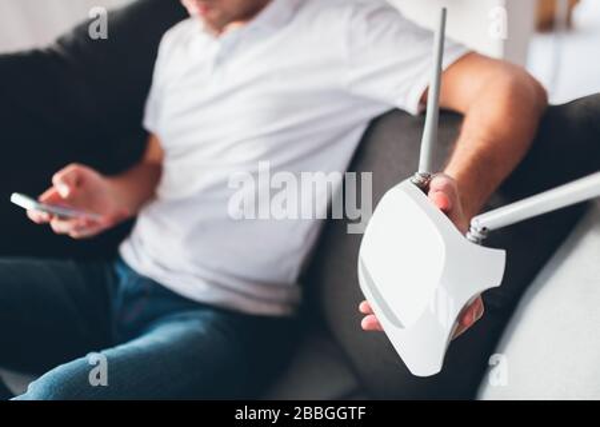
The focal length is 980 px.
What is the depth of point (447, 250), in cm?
93.2
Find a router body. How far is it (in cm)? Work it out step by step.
Pixel: (422, 275)
Opposite edges: (407, 180), (436, 372)
Size in the image = √((436 − 407)² + (372 − 180)²) = 194 px
Actual size ≈ 19.1 cm
Distance = focal length × actual size / size in the image = 980 × 19.1 / 194 = 96.5 cm
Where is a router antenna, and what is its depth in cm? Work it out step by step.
Pixel: (432, 108)
Opposite edges: (423, 187), (444, 8)
Size in the image = √((444 − 423)² + (187 − 8)²) = 180 px
Actual size ≈ 18.8 cm
Distance = focal length × actual size / size in the image = 980 × 18.8 / 180 = 102.4 cm
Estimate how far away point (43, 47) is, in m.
1.502
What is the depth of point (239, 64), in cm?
134.0
